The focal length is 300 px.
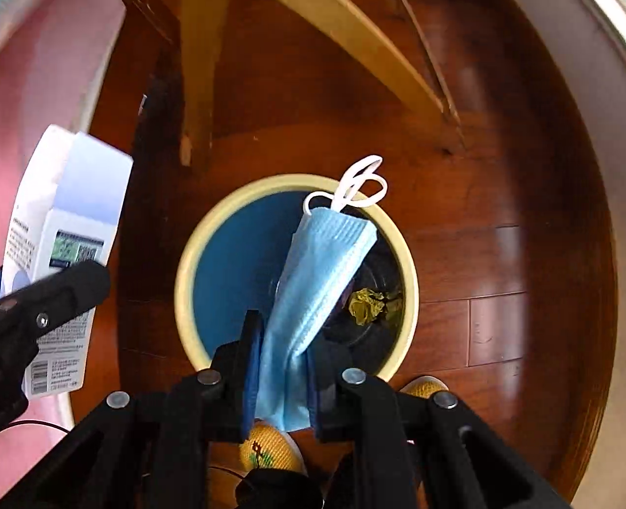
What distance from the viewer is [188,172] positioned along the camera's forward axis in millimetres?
608

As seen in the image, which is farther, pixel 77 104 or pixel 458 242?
pixel 458 242

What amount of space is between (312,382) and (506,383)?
1.793 ft

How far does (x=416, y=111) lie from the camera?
35.4 cm

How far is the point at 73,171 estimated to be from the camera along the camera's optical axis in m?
0.082

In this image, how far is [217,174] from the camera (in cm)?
59.2

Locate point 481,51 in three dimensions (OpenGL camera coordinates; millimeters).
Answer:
(410, 459, -506)

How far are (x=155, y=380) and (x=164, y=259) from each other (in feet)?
0.911

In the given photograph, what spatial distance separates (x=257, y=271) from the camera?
449 mm

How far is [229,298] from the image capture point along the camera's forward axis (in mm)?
392

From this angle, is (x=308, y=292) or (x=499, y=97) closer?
(x=308, y=292)

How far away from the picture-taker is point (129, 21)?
0.394m

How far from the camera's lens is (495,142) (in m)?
0.486

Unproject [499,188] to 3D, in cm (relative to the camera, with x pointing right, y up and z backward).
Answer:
(35.0, 11.5, -47.7)

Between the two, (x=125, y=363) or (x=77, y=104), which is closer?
(x=77, y=104)

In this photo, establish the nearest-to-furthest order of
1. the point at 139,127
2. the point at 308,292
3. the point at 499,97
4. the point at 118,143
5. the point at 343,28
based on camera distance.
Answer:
the point at 308,292, the point at 343,28, the point at 118,143, the point at 499,97, the point at 139,127

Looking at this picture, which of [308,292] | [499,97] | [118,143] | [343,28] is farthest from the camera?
[499,97]

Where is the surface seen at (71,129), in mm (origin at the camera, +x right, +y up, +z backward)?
(-355, 183, -313)

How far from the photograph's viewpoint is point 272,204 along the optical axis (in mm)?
324

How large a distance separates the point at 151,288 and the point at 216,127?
38.8 cm

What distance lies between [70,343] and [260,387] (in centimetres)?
9.2

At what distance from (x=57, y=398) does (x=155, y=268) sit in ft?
1.217

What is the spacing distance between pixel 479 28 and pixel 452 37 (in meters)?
0.101
